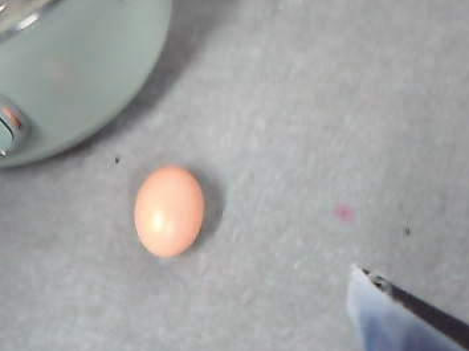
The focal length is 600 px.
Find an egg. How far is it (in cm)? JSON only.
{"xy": [167, 211], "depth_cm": 36.0}
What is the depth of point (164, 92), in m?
0.444
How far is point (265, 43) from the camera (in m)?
0.441
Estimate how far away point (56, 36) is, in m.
0.334
